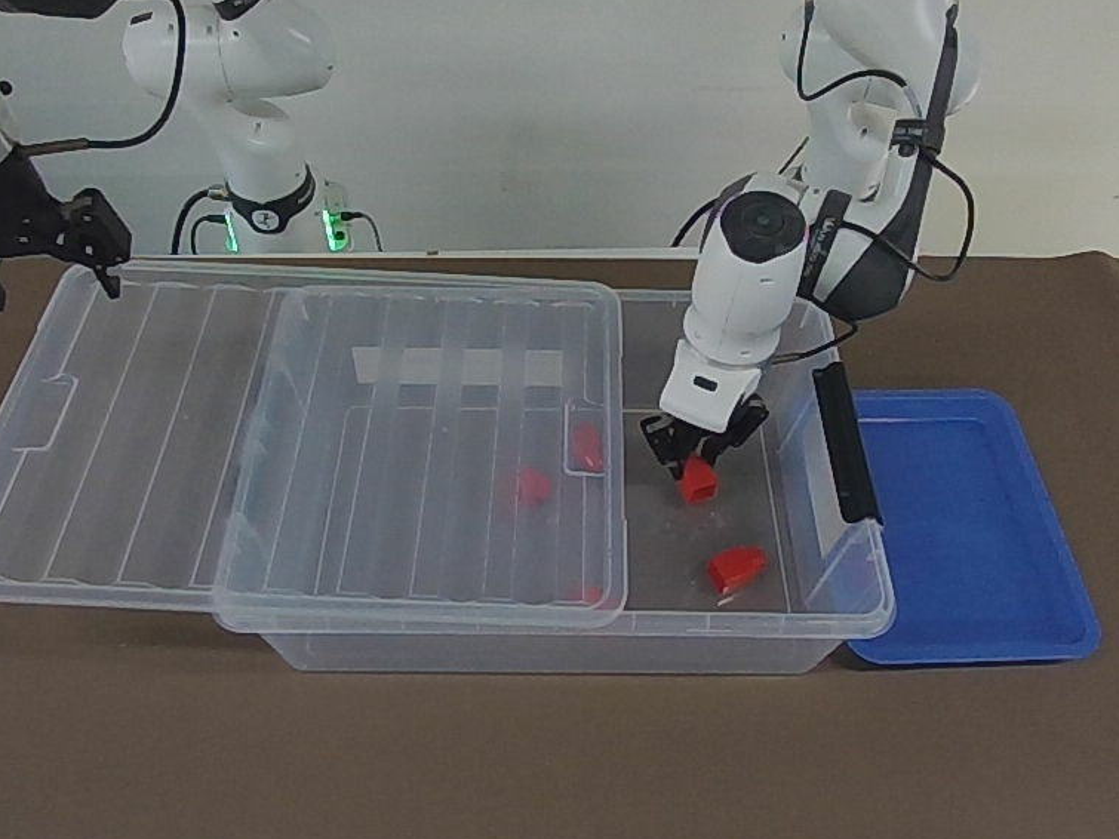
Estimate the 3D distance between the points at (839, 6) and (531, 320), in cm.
40.2
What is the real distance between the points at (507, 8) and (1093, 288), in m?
1.054
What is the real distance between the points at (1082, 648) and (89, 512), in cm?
95.0
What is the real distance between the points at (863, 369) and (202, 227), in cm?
99.2
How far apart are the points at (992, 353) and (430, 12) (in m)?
1.105
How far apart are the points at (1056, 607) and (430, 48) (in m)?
1.362
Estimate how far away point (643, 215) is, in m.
2.006
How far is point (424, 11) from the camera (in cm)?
161.1
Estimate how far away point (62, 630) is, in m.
0.922
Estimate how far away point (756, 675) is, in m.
0.910
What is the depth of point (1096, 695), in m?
0.902
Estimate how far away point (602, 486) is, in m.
0.824
